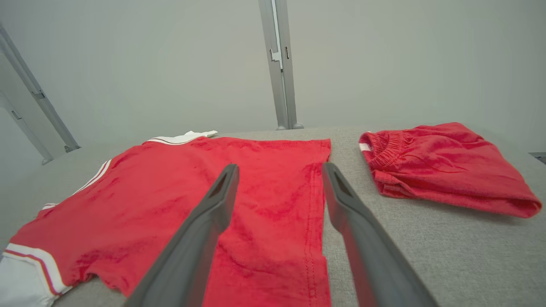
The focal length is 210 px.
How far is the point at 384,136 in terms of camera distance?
311mm

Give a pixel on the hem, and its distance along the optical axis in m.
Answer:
(315, 204), 0.240 m

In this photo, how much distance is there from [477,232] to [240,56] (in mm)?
554

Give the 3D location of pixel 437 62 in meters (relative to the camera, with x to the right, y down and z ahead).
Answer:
(0.395, -0.215, 0.491)

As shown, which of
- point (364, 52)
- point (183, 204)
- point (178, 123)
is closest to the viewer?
point (183, 204)

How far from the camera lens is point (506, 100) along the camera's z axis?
497mm

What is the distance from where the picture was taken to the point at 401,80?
528 millimetres

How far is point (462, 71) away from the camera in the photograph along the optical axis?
0.490 m

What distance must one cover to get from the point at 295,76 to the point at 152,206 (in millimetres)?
451

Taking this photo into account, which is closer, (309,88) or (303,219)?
(303,219)

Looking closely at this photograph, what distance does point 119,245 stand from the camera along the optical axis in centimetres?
21.5

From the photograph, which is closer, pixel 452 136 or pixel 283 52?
pixel 452 136

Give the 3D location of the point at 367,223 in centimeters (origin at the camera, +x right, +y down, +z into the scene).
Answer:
(3.3, 2.5, 7.3)

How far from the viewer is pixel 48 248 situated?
0.222m

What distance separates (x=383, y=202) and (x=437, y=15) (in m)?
0.476

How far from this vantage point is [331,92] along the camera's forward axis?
570 millimetres

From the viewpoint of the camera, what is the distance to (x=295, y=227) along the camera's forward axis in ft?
0.718

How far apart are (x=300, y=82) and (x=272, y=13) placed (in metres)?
0.176
